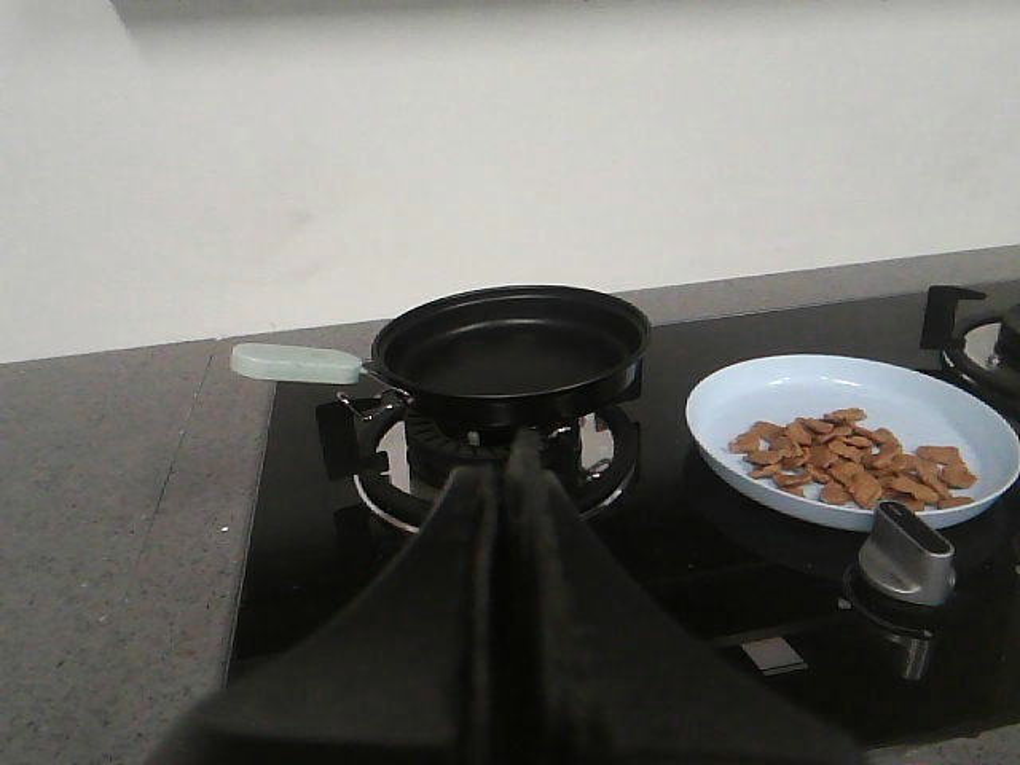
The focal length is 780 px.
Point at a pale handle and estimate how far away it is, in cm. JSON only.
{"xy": [295, 365], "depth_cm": 38.2}
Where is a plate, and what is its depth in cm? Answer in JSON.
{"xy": [765, 392], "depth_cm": 54.1}
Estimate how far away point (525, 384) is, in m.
0.468
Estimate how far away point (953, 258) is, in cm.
81.6
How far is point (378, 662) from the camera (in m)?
0.065
